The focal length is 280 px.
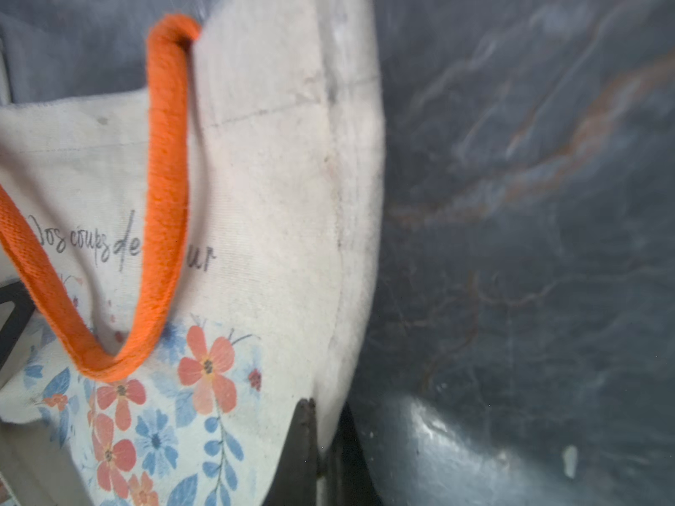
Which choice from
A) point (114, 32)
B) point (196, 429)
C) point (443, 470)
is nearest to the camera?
point (443, 470)

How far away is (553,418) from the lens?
8.7 cm

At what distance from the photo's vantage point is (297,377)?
0.333ft

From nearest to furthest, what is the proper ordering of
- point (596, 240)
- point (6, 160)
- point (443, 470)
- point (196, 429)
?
point (596, 240)
point (443, 470)
point (196, 429)
point (6, 160)

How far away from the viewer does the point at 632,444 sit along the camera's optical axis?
0.261ft

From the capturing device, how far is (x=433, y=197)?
9.7cm

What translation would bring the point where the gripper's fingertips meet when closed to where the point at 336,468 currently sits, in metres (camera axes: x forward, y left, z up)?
(-0.029, -0.004, 0.003)

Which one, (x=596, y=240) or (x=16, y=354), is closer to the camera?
(x=596, y=240)

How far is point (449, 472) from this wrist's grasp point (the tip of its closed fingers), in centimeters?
5.0

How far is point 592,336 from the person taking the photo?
0.267ft

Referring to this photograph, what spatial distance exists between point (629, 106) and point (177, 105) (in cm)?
13.5

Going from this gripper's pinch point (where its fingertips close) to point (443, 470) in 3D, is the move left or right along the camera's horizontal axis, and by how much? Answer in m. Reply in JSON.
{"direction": "right", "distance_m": 0.042}

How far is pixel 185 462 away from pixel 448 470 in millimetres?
127

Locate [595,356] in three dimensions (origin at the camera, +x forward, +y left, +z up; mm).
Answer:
(81, -70, -26)

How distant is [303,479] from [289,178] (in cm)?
7.2

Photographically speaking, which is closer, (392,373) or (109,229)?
(392,373)

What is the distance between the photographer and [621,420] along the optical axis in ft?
0.263

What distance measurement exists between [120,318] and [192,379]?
0.067m

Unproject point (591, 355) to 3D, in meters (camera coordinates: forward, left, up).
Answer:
(0.082, -0.069, -0.026)

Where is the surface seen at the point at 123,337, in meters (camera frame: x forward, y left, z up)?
(0.163, 0.129, -0.047)

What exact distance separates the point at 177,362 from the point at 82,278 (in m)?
0.094

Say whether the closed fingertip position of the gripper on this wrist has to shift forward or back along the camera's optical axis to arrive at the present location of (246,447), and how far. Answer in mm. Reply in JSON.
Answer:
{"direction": "forward", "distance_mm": 26}

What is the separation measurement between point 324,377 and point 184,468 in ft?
0.366

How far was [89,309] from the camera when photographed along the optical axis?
6.67 inches

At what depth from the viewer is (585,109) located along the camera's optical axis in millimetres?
78

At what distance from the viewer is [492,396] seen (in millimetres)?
94

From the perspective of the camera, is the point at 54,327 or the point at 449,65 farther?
the point at 54,327
